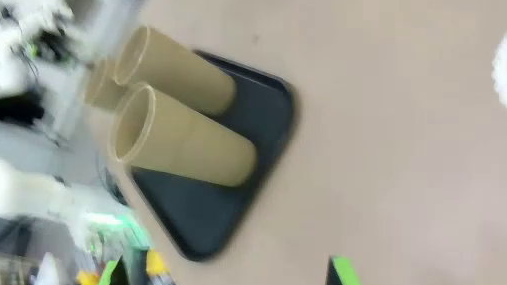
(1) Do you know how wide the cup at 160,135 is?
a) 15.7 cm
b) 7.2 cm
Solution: b) 7.2 cm
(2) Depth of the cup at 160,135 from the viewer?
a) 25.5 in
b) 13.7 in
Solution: b) 13.7 in
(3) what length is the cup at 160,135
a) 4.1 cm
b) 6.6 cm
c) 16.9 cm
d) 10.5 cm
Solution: c) 16.9 cm
